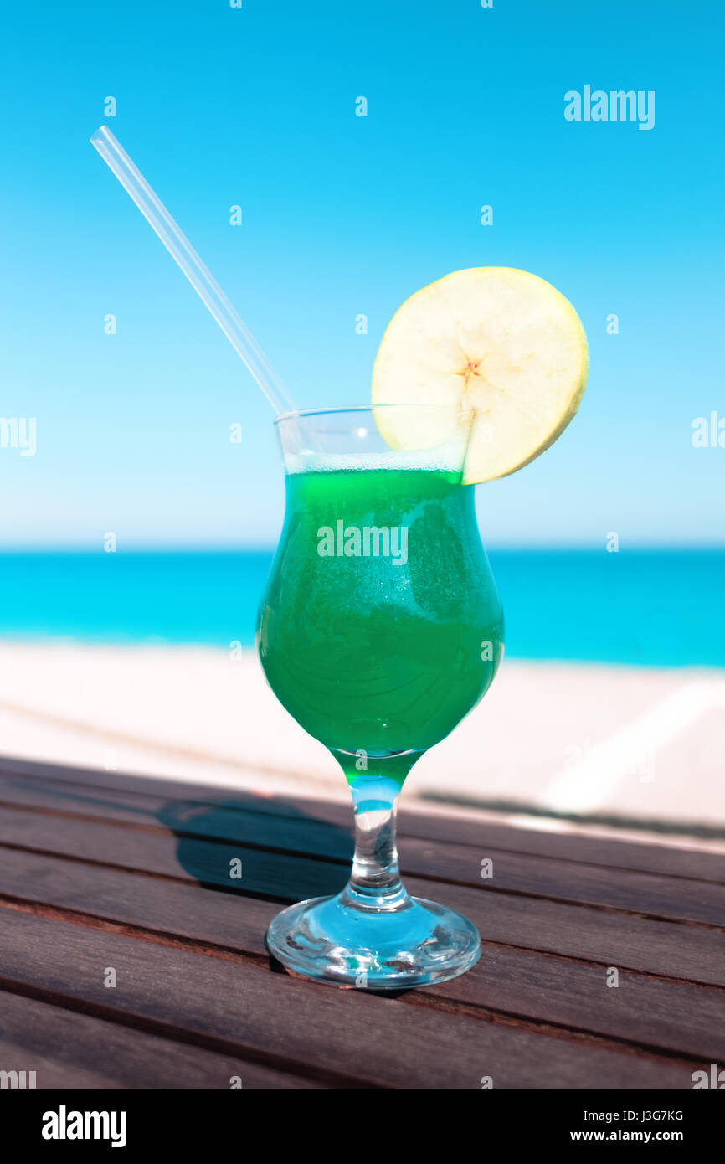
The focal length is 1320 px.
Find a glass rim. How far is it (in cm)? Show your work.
Location: (357, 408)
Endpoints: (275, 417), (459, 405)
Size in the image = sqrt((459 - 275)**2 + (417 - 405)**2) = 184 px
Physical size ~ 5.8 cm
Distance from the camera = focal length * physical size / size in the image = 1320 * 5.8 / 184 = 41.6 cm
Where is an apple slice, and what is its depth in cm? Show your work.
Location: (482, 367)
Endpoints: (372, 402), (584, 337)
Size in the image = sqrt((584 - 372)**2 + (402 - 337)**2) = 222 px
Physical size ~ 7.3 cm
Distance from the camera = focal length * physical size / size in the image = 1320 * 7.3 / 222 = 43.4 cm
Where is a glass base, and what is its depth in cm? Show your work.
Location: (373, 943)
Endpoints: (267, 939), (479, 948)
Size in the image = sqrt((479 - 267)**2 + (948 - 939)**2) = 212 px
Physical size ~ 6.2 cm
Distance from the camera = focal length * physical size / size in the image = 1320 * 6.2 / 212 = 38.6 cm
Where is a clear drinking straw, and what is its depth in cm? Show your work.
Location: (193, 268)
Endpoints: (98, 131), (291, 409)
Size in the image = sqrt((291 - 98)**2 + (409 - 131)**2) = 338 px
Physical size ~ 12.2 cm
Distance from the camera = focal length * physical size / size in the image = 1320 * 12.2 / 338 = 47.6 cm
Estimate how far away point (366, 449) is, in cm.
41.0
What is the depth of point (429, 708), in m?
0.403
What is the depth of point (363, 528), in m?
0.407
